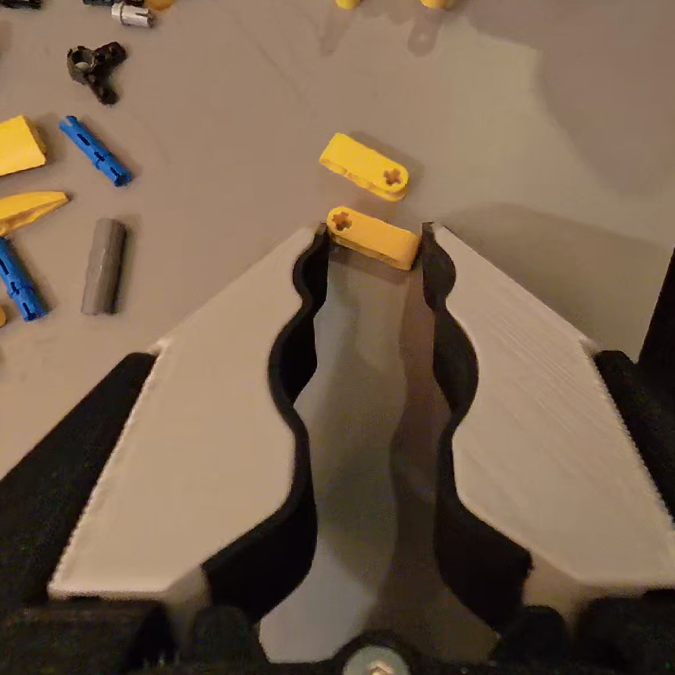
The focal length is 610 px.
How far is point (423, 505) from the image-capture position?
14.5 centimetres

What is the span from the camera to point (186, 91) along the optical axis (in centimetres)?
16.6

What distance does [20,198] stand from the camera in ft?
0.524

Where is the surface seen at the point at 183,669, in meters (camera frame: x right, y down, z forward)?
(-0.013, 0.028, 0.056)

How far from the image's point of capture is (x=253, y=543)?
70mm

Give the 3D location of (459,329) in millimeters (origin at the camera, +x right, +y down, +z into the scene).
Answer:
(21, -2, 100)

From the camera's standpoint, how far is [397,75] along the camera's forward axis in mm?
161

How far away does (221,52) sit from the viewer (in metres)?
0.167

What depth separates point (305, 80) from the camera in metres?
0.163

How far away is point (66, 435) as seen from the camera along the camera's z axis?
8.4cm

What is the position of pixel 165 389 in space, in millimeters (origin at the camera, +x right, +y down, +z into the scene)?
(-24, 7, 91)

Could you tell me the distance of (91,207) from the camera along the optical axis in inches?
6.42
